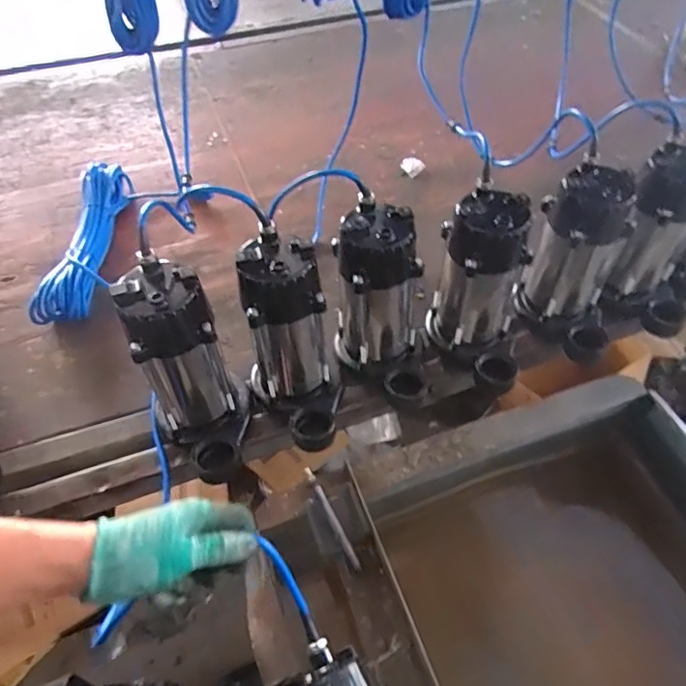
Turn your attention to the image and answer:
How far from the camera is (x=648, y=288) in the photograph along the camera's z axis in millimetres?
795

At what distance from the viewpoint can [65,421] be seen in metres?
0.72

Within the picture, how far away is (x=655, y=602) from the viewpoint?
0.71 m

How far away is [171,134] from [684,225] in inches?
35.54

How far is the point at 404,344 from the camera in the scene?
0.74 m

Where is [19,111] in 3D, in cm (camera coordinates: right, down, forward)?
(-66.2, -47.4, 112.1)

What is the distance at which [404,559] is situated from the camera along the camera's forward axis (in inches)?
30.60

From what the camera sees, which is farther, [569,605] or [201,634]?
[201,634]

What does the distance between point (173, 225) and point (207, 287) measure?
175 mm

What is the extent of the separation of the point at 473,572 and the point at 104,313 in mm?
654

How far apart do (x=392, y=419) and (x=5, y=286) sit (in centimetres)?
93.7

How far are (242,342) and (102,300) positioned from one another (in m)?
0.22

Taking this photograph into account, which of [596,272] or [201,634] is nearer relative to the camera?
[596,272]

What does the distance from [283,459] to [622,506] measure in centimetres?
69.8

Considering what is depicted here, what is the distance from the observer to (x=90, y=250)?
2.805 feet

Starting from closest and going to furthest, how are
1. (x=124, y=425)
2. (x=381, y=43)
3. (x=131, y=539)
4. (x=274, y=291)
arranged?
(x=131, y=539) < (x=274, y=291) < (x=124, y=425) < (x=381, y=43)

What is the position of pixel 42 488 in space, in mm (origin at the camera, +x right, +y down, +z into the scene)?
(-363, 175, 665)

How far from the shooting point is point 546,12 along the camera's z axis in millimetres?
1357

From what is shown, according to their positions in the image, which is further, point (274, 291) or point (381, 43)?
point (381, 43)

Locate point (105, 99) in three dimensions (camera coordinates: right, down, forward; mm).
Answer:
(-503, -518, 1160)

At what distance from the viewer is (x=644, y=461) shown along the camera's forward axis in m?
0.75

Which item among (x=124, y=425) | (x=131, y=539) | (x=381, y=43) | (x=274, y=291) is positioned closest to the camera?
(x=131, y=539)

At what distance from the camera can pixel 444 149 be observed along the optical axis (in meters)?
1.04
